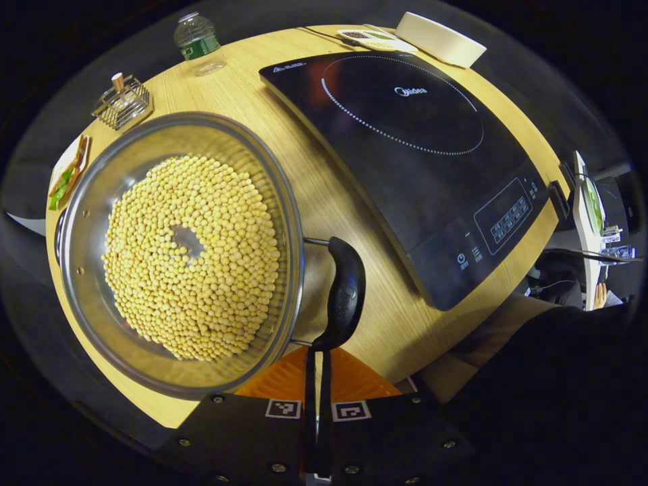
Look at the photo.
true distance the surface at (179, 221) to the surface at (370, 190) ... 17.1 centimetres
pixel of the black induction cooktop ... (420, 154)
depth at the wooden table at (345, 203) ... 18.5 centimetres
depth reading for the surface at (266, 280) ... 16.8 centimetres
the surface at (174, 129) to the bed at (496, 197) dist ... not visible
